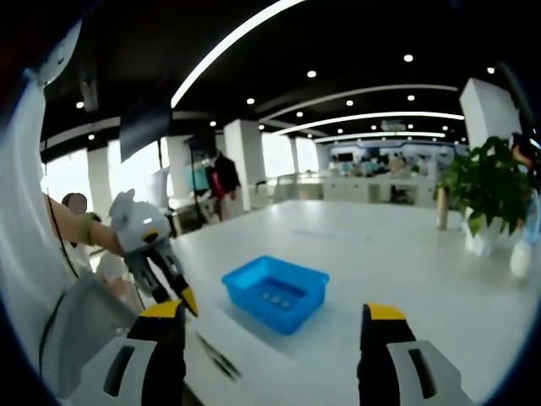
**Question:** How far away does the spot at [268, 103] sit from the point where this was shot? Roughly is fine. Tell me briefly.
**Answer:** Depth: 3.3 m.

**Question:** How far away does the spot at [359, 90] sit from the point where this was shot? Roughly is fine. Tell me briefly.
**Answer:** Depth: 2.6 m.

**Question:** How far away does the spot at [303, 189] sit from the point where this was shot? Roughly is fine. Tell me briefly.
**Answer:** Depth: 3.4 m.

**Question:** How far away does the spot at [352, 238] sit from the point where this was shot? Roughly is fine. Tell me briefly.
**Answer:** Depth: 0.6 m.

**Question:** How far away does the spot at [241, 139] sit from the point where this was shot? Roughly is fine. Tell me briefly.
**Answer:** Depth: 3.8 m.

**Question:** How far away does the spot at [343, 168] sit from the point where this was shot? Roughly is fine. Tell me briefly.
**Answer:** Depth: 4.9 m.

